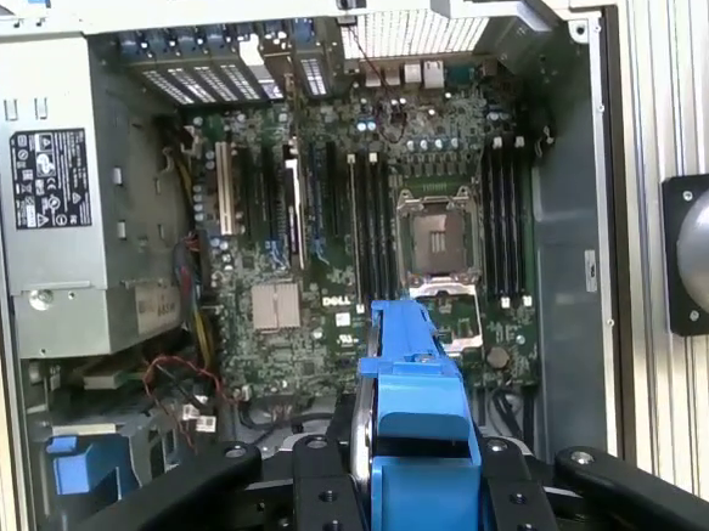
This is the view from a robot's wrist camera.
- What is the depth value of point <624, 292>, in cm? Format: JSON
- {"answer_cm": 32.0}
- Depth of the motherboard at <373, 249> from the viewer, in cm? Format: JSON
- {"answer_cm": 46.0}
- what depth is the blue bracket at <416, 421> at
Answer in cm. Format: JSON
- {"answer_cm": 10.4}
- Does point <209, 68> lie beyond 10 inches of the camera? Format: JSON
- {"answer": true}
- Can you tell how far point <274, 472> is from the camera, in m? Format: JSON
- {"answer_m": 0.111}
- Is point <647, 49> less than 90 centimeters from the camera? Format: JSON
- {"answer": true}
